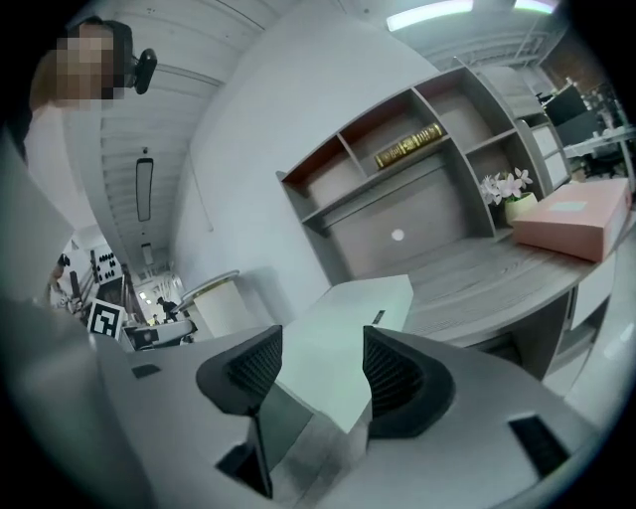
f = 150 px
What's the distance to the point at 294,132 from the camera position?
0.656 m
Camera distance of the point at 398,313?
0.245 m
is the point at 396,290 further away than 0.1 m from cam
Yes
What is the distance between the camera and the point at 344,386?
0.129 m
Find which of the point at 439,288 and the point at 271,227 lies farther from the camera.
The point at 271,227
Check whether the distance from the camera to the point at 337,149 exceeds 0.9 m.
No
